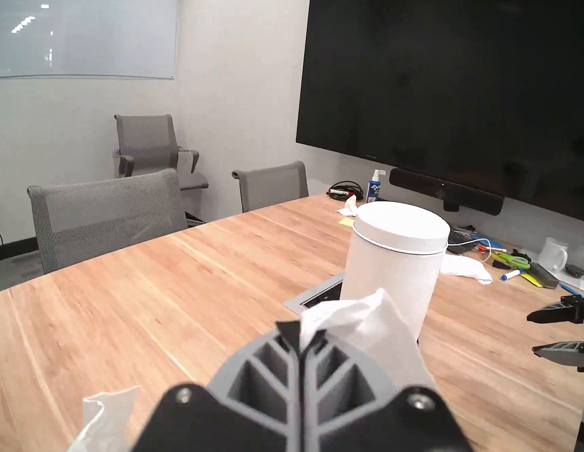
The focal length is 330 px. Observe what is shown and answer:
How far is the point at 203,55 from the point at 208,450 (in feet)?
8.72

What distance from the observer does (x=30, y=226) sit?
2.15 m

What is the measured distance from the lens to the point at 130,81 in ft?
7.77

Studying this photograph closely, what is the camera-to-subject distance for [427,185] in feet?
4.29

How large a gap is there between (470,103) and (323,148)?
0.70 meters

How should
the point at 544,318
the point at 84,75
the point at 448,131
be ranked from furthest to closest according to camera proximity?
the point at 84,75 → the point at 448,131 → the point at 544,318

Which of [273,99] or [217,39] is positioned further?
[217,39]

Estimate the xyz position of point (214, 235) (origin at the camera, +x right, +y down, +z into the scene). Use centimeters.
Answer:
(-24.8, 2.9, 106.4)

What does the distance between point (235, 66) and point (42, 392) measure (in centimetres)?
211.1

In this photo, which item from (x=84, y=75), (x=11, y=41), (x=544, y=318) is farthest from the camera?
(x=84, y=75)

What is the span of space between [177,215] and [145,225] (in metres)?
0.11

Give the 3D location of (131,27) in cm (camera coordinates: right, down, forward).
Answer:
(-115.3, -142.7, 222.0)

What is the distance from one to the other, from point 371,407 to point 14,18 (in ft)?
8.83

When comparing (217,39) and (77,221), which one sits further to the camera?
(217,39)

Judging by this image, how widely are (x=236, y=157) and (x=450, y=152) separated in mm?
1479

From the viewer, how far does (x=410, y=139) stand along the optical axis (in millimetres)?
1332

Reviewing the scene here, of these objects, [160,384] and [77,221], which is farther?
[77,221]

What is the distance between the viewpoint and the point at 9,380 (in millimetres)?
459

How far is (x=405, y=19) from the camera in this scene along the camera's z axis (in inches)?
48.31

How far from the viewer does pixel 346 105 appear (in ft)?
4.92

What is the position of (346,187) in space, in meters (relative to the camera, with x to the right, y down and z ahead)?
(0.273, -0.197, 1.650)

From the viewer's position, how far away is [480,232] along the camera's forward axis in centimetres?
131.9

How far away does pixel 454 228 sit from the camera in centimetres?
132.0
